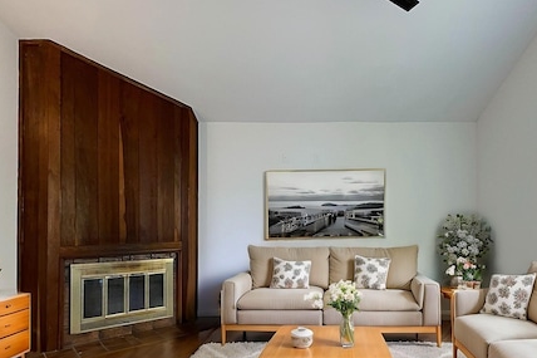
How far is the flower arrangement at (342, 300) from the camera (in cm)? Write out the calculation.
Endpoints: (344, 280), (344, 316)
Actual size ≈ 24.5 cm
Size in pixels = 316 - 280 = 36 px
Focal length ≈ 450 px
Depth = focal length × actual size / size in pixels = 450 × 24.5 / 36 = 306.2 cm
